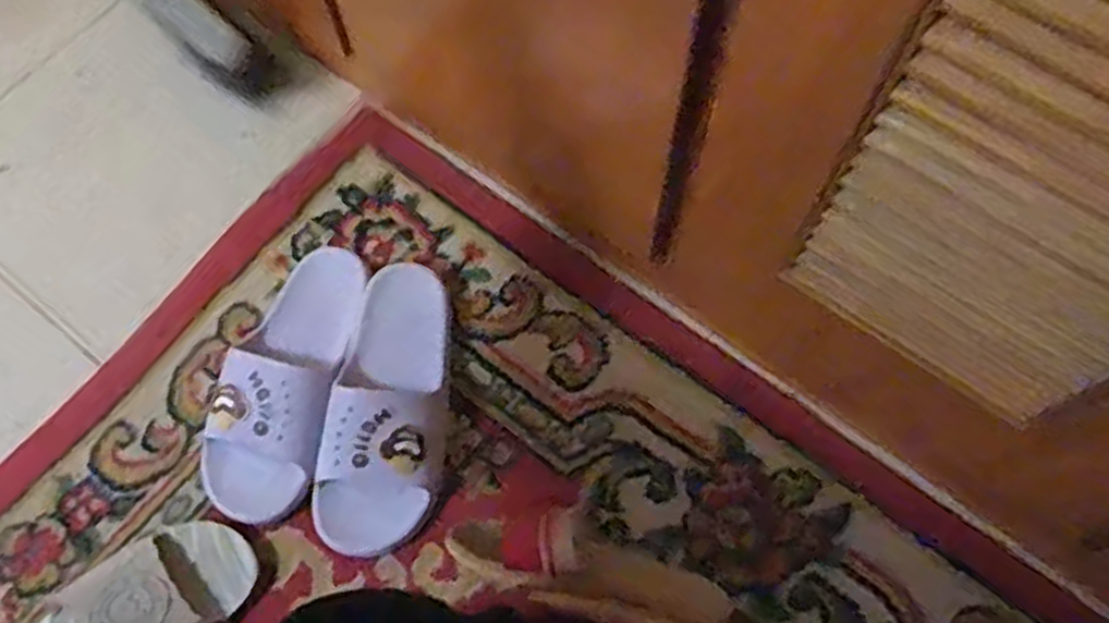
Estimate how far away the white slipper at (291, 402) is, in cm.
75.4
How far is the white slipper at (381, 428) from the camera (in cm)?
73.7
